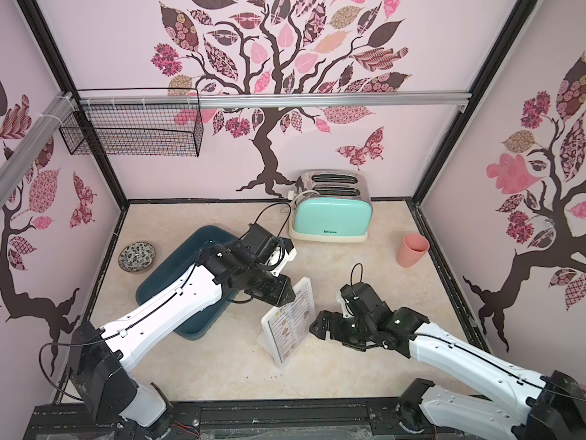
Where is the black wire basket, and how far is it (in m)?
(110, 122), 0.964 m
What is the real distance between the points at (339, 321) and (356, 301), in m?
0.108
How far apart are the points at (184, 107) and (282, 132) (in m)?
0.332
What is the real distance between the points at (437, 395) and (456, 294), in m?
0.508
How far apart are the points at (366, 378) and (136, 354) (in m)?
0.638
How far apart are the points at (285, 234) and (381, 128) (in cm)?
48.9
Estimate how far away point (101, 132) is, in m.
1.230
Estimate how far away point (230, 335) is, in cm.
89.8
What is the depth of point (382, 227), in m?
1.149
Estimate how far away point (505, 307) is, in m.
0.856
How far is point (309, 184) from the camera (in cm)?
106.4
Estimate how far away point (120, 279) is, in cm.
99.9
